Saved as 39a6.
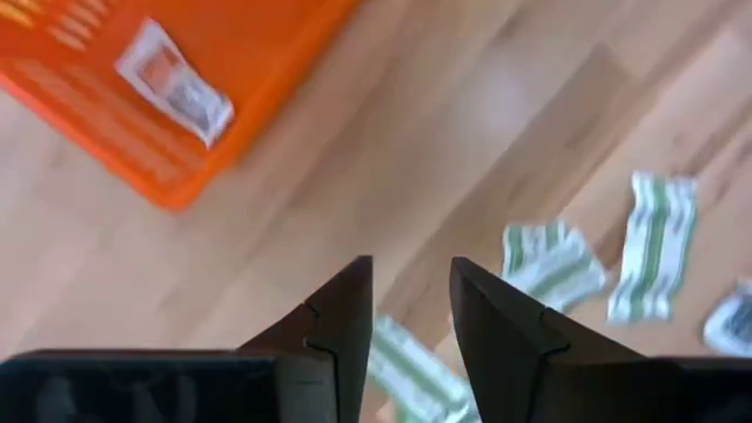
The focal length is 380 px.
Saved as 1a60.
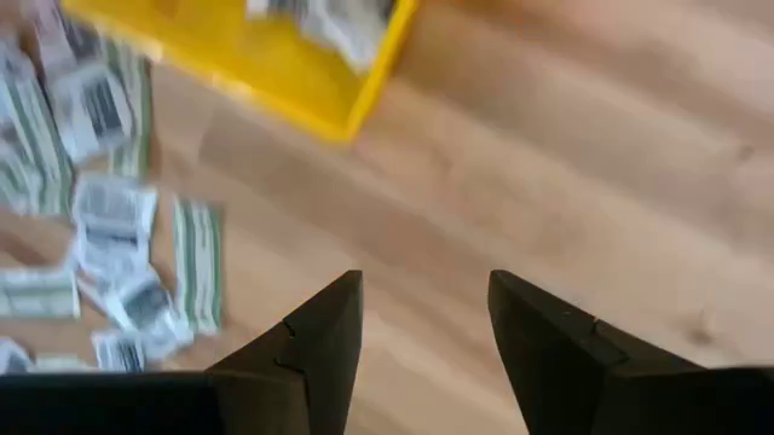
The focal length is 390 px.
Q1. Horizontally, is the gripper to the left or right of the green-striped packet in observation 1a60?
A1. Right

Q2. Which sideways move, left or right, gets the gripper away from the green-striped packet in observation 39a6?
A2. Left

